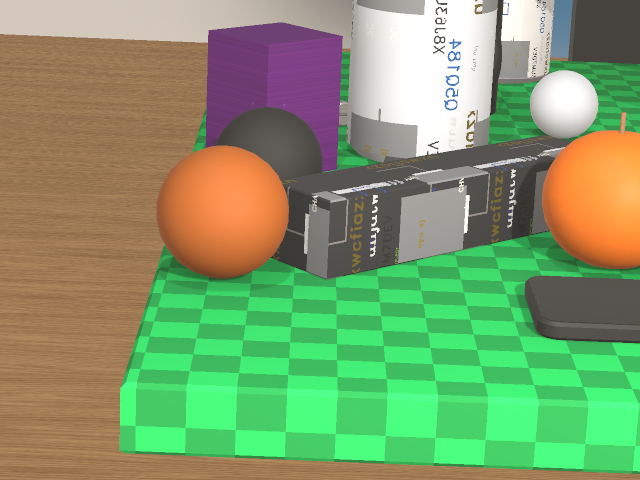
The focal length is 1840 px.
What distance is the block located at 276,78 from the camera at? In cm, please. Roughly is fine.
about 101 cm

Who is nearer to the camera, the ball located at 564,104 or the surface at 9,283?
the ball located at 564,104

How do the box located at 416,207 and the surface at 545,96 compare, which is closer to the camera?
the box located at 416,207

